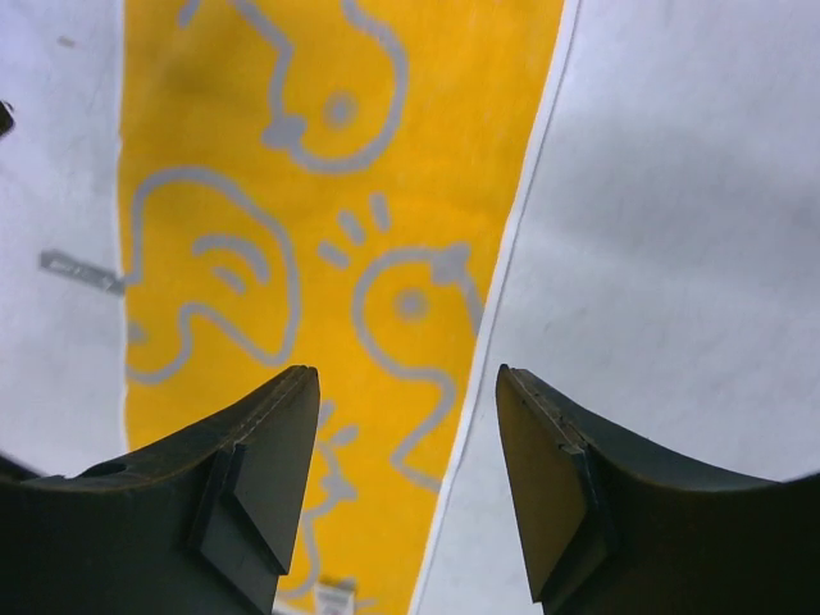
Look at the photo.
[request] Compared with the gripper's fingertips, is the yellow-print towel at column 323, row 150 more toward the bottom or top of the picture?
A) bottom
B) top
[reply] B) top
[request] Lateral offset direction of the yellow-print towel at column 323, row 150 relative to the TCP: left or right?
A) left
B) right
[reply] A) left
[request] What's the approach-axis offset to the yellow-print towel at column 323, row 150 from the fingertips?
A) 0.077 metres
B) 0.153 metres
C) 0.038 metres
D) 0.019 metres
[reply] B) 0.153 metres
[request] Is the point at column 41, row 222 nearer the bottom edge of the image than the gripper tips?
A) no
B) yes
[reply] A) no
